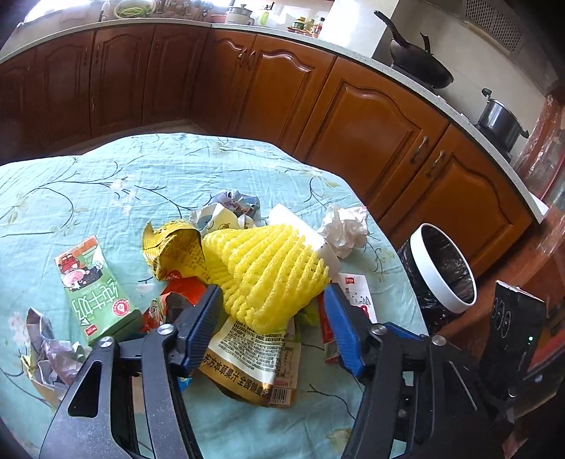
Report the depth value at the surface at <185, 187>. Measure in centimeters. Digits only.
=> 25.9
Estimate the distance that separates the surface at <274, 330> and the surface at <245, 67>. Measure in centimeters. Digits only.
=> 114.3
Report the depth value at the surface at <357, 153>. Measure in centimeters. Digits only.
=> 70.9
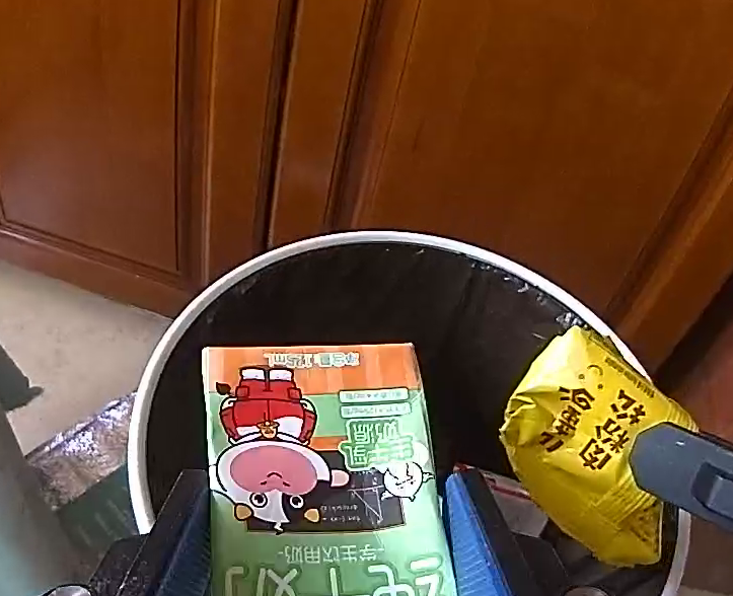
Report the depth value at the surface at <209, 372>. Measure in centimeters. Digits only.
=> 12.5
Estimate the distance that separates the surface at <209, 372> and the surface at <106, 161>. Measure in centimeters. Digits only.
=> 57.7
Report the depth value at the surface at <106, 161>. Measure in centimeters. Digits only.
=> 62.1
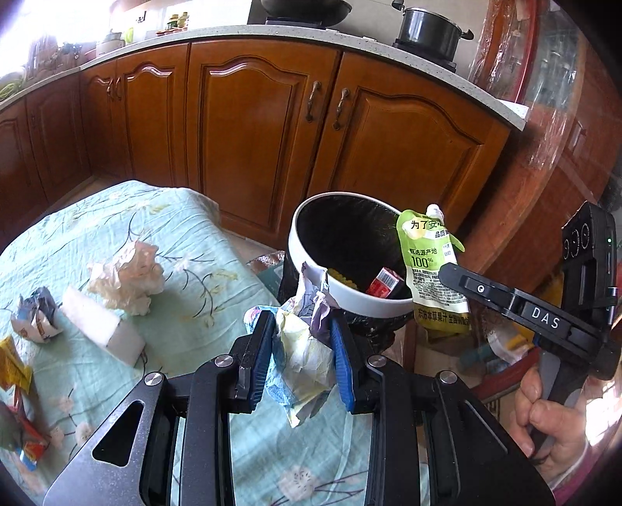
Report the depth value at the surface at <275, 69>. Measure in centimeters. Digits only.
=> 47.0
Estimate the distance that separates the surface at <304, 153> and the surface at <210, 192>. Measure in centimeters. Digits only.
=> 39.9
Report the depth value at the surface at <301, 63>. Measure in centimeters. Digits only.
=> 44.1
